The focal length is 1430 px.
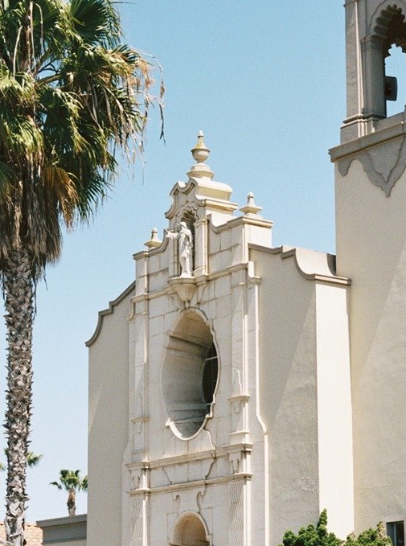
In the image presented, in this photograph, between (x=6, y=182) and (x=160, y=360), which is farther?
(x=160, y=360)

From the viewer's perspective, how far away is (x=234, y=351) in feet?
88.5

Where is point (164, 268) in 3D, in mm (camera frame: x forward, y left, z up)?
(29546, 791, 80)

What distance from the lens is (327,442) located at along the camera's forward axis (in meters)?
24.8

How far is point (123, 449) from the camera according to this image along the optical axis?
30289 millimetres

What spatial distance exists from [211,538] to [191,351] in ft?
14.0

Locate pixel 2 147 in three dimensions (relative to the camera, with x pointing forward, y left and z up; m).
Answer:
(24.72, 3.41, 2.13)

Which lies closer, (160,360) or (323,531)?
(323,531)

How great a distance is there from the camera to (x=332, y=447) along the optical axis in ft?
81.5

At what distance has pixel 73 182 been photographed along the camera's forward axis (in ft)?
83.1

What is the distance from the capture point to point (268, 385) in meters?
26.1

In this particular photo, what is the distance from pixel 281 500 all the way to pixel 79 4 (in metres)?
9.41

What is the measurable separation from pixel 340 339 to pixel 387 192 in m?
2.75

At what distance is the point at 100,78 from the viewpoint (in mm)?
25192

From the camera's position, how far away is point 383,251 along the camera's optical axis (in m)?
25.3

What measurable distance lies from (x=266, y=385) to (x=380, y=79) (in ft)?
20.1

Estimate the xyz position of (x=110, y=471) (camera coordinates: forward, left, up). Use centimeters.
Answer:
(3063, 198, -425)

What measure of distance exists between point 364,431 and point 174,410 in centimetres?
527

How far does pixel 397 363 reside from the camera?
24.5 m

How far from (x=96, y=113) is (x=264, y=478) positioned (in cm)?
713
